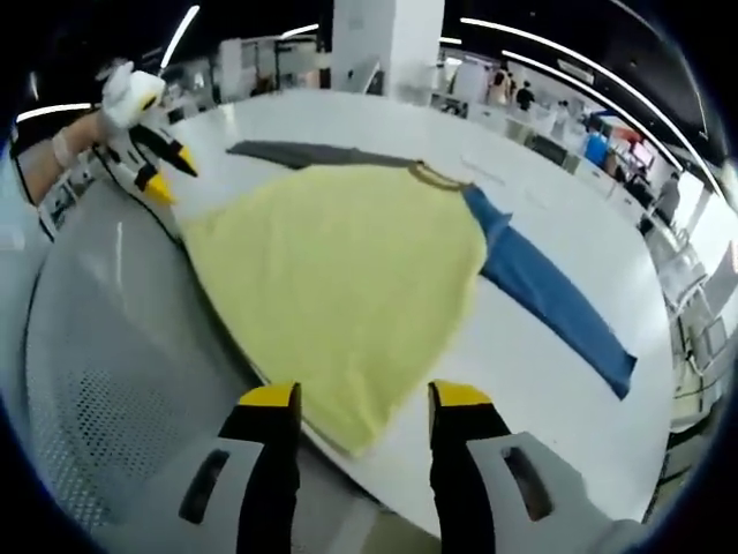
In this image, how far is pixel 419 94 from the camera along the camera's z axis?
2496mm

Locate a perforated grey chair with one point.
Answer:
(104,369)

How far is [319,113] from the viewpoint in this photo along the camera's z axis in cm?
75.7

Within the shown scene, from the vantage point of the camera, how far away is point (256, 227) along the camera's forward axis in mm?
299

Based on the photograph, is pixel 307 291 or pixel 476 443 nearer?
pixel 476 443

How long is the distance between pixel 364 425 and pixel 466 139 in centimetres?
83.3

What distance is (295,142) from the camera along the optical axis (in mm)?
519

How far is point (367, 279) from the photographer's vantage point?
0.25 metres

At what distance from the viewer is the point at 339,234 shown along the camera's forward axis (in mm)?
296

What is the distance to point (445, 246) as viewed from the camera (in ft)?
0.97

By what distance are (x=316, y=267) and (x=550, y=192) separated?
637 millimetres

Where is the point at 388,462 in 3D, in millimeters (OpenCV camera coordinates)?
(17, 136, 143)

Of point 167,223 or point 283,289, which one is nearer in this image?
point 283,289

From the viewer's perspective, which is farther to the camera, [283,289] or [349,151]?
[349,151]

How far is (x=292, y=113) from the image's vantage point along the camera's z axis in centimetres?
77.0

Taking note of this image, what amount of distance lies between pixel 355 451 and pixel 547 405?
186 millimetres

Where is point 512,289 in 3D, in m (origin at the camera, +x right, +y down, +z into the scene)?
(0.178, 0.014, 0.257)

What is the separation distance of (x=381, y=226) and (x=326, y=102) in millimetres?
1028
